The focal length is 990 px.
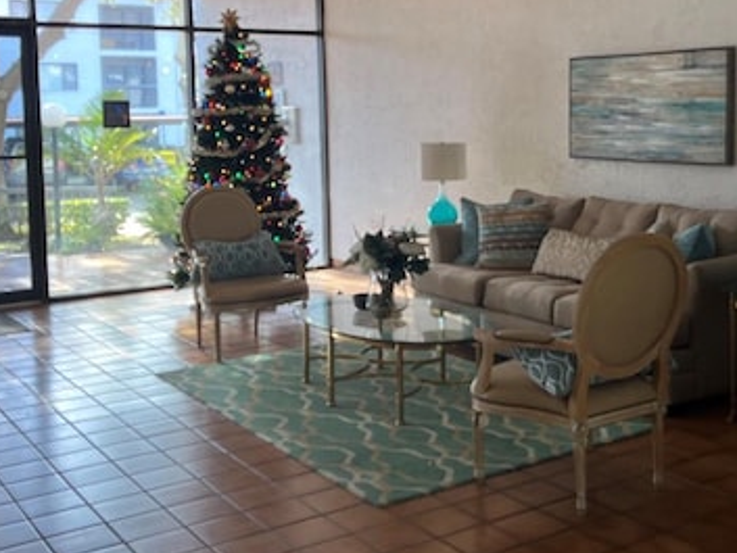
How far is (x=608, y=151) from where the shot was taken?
22.2 feet

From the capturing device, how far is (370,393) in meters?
5.58

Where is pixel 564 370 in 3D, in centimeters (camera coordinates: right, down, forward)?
(79, 37, 395)

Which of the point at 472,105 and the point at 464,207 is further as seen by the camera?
the point at 472,105

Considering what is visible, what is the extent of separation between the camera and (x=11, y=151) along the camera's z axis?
8184 millimetres

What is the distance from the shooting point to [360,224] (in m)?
9.59

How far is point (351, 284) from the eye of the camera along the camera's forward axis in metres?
8.88

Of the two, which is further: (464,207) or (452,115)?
(452,115)

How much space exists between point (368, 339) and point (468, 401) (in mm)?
759

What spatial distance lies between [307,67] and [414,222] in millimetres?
1957

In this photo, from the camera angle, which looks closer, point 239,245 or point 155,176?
point 239,245

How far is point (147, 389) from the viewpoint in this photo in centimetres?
584

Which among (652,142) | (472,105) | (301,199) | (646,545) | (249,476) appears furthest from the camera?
(301,199)

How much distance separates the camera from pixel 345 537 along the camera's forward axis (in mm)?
3830

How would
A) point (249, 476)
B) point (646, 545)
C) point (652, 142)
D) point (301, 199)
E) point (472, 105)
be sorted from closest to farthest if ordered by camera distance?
point (646, 545), point (249, 476), point (652, 142), point (472, 105), point (301, 199)

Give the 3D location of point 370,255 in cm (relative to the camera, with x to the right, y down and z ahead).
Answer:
(1, -12, 544)

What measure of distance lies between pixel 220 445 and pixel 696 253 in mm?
2692

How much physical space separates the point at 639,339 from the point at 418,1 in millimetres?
5415

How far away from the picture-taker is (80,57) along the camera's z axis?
839 cm

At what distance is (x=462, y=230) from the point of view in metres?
6.96

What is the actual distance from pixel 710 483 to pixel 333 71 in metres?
6.35

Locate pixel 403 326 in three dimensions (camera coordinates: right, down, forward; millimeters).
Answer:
(191, 261, 5245)

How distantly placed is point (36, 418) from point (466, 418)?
2.25 meters
